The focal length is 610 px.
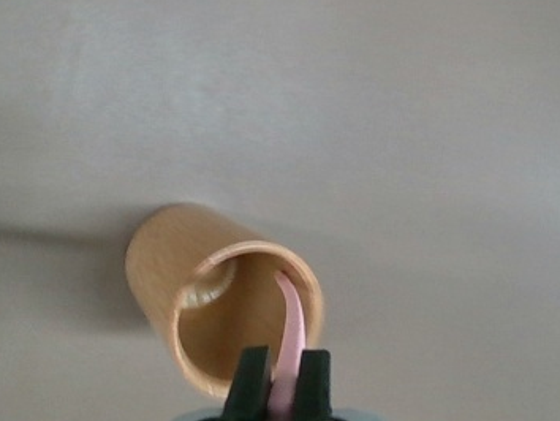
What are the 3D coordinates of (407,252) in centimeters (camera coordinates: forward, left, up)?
(48.7, -10.2, -3.3)

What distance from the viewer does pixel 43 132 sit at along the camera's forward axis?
0.375m

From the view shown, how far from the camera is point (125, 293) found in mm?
412

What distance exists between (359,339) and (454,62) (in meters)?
0.231

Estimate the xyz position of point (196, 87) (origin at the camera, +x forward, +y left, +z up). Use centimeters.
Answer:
(40.2, 5.4, 8.1)

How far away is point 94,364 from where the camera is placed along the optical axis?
0.413 meters

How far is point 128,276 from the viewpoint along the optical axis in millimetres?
394

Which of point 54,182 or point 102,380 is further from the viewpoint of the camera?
point 102,380

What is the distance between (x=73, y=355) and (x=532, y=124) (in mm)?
400

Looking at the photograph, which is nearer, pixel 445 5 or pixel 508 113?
pixel 445 5

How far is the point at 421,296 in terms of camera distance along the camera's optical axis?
0.501 m

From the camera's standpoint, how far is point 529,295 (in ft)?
1.788

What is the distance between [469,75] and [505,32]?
51 millimetres

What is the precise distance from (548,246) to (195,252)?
14.25 inches

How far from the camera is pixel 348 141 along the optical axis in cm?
45.0

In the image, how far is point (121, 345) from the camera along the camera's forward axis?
1.370 ft

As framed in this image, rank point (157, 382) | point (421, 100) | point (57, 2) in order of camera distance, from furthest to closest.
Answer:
point (421, 100)
point (157, 382)
point (57, 2)

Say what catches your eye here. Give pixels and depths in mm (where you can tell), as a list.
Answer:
- orange-brown cup (173,252): 340 mm
- pale pink chopstick (293,331)
